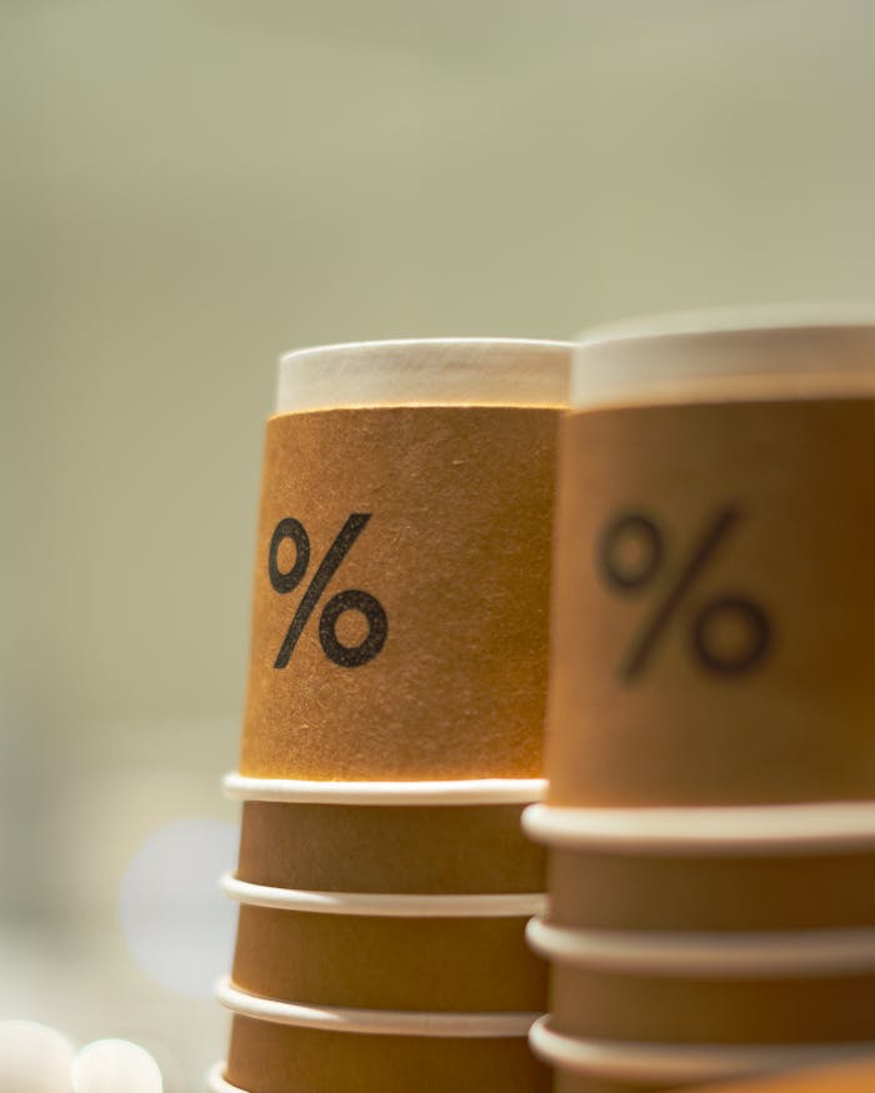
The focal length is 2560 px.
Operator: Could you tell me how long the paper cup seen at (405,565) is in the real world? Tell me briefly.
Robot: 0.088m end to end.
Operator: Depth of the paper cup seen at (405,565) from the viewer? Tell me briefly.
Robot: 0.509m.
